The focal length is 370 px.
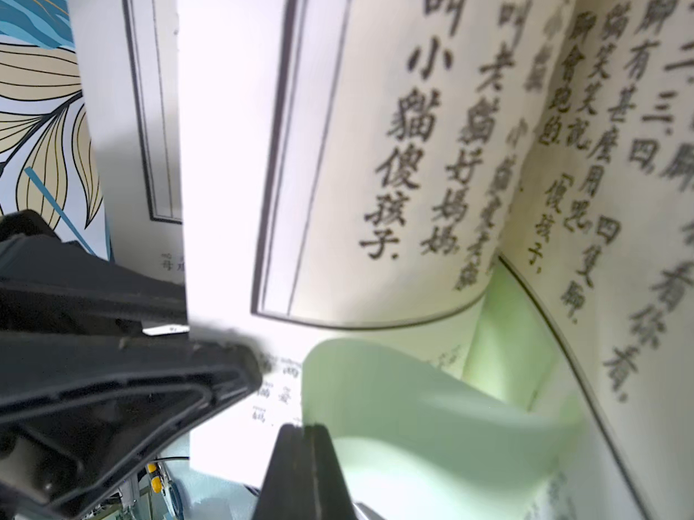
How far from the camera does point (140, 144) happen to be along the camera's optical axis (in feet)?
0.411

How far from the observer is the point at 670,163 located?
0.080 m

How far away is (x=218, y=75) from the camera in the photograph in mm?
67

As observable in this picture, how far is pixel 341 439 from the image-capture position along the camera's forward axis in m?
0.103

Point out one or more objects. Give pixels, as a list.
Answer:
- green sticky note [412, 403]

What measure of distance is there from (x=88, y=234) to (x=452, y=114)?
2.165 ft

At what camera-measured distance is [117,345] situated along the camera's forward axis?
0.302 feet

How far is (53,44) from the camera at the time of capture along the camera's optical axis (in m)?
0.451

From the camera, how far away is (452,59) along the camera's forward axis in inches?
2.75

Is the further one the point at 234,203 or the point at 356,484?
the point at 356,484

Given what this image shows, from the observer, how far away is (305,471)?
0.258 ft

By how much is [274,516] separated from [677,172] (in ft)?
0.313

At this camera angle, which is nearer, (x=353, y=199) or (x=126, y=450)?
(x=353, y=199)

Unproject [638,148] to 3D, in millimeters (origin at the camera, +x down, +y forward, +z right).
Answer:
(-23, 88, 63)

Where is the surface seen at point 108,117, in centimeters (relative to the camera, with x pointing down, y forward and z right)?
(-4.7, 12.1, -8.5)

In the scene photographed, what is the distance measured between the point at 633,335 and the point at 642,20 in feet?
0.212

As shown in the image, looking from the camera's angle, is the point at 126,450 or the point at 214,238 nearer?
the point at 214,238

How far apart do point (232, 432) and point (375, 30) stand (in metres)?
0.117
